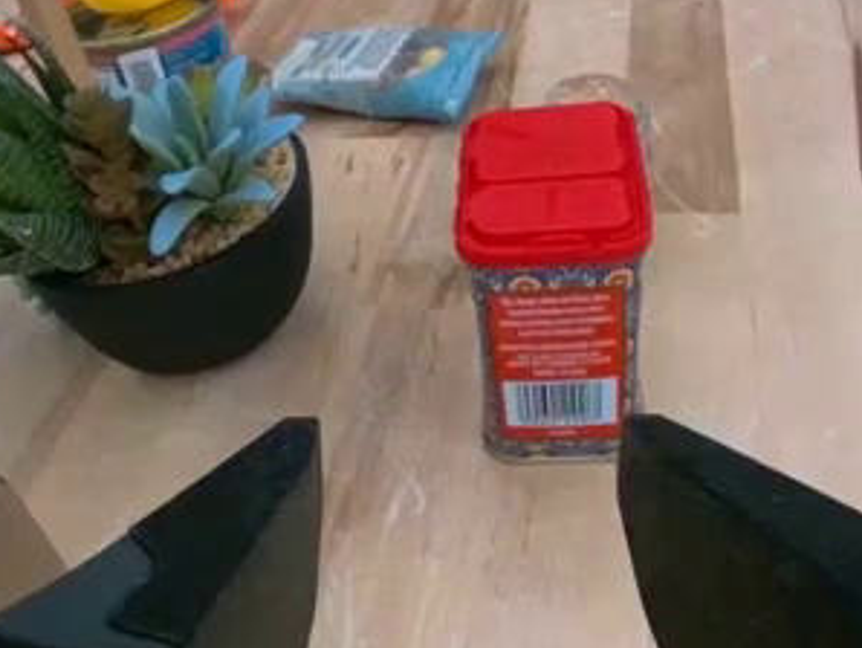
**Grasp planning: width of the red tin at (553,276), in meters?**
0.039 m

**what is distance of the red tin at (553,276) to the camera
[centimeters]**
22.7 cm

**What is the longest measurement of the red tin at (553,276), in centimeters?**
10.0 cm

